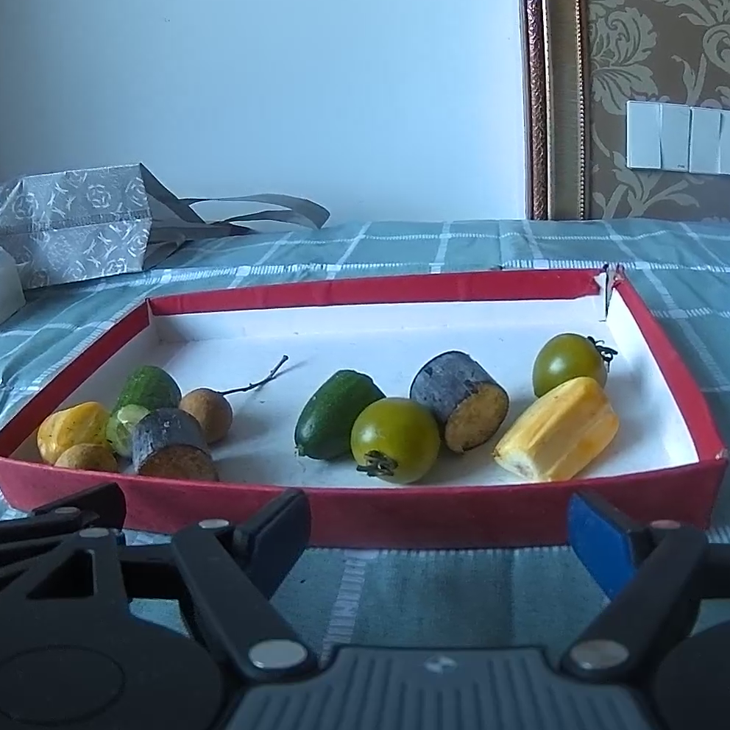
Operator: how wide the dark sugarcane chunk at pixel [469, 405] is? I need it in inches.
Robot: 1.1 inches
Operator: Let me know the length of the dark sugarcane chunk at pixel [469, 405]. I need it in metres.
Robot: 0.042 metres
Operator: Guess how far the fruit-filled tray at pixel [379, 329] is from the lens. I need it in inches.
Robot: 13.5 inches
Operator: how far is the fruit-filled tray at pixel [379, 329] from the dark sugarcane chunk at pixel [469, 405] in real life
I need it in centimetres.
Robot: 14.0 centimetres
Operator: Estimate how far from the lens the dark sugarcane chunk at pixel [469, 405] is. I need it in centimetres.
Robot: 21.8 centimetres
